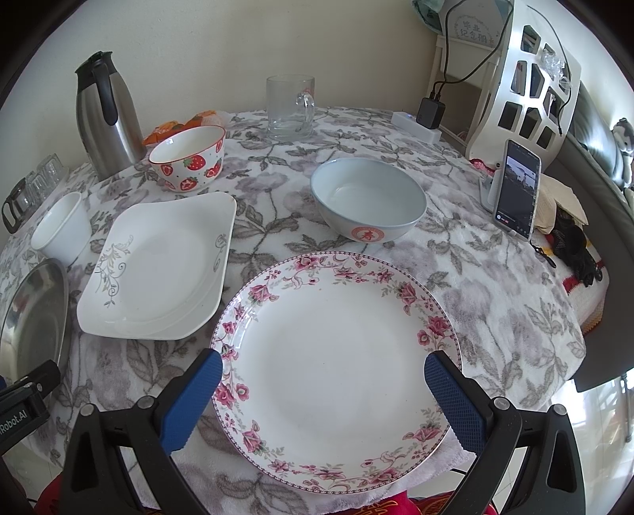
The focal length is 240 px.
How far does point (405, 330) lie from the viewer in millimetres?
189

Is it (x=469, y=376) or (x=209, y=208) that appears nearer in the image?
(x=469, y=376)

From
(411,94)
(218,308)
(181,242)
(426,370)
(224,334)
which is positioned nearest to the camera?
(426,370)

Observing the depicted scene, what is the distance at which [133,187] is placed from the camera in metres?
0.293

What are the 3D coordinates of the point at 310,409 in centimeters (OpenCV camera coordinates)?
(-0.8, 9.1, 15.3)

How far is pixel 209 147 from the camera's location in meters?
0.240

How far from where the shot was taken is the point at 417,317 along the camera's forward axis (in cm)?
18.9

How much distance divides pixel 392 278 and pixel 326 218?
0.077m

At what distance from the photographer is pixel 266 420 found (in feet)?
0.471

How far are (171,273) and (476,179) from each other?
0.496m

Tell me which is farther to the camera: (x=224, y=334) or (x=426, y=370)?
(x=224, y=334)

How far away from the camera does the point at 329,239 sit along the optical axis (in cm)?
24.4

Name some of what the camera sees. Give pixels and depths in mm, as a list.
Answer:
- pale blue bowl [368, 197]: 251 mm

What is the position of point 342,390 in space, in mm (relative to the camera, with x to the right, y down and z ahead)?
(15, 80, 162)

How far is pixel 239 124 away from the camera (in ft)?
1.355

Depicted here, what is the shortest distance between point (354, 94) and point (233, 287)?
1.999 feet

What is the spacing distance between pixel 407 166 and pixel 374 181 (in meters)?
0.140

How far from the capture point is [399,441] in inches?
5.36
